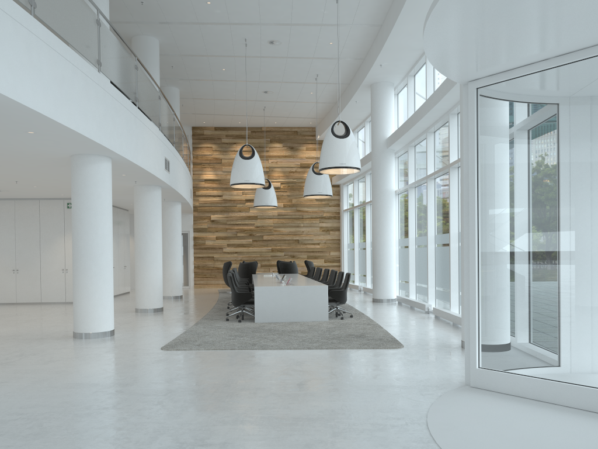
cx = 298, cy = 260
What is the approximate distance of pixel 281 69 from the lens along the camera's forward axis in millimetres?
14895

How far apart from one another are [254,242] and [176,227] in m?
5.65

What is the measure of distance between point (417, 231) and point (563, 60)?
9.07 metres

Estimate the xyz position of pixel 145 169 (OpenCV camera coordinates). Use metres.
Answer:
(-3.06, -1.81, 10.34)

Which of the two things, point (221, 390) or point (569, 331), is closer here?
point (569, 331)

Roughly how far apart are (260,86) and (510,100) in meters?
12.5

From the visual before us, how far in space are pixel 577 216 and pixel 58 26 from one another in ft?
21.5

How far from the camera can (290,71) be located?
1509 centimetres

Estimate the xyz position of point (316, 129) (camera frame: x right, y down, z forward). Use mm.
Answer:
(742, -5445, 21561)

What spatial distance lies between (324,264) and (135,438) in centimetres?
1808

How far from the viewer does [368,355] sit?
7.03 metres

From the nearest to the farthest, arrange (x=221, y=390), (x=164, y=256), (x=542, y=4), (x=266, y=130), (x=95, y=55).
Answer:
1. (x=542, y=4)
2. (x=221, y=390)
3. (x=95, y=55)
4. (x=164, y=256)
5. (x=266, y=130)

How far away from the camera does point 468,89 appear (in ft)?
17.3

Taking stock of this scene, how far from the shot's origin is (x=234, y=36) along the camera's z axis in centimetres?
1263

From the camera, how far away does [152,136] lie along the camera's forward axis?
430 inches

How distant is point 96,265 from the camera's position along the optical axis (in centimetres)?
874

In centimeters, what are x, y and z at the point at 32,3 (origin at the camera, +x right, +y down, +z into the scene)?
(-314, -302, 609)

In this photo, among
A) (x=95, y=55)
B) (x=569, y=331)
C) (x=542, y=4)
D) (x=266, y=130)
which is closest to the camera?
(x=542, y=4)

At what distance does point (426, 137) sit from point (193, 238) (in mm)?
12035

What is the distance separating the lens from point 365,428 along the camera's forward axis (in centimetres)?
410

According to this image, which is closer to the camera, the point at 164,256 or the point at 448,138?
the point at 448,138

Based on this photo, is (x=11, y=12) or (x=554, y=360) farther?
(x=11, y=12)

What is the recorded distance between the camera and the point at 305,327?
9652 millimetres
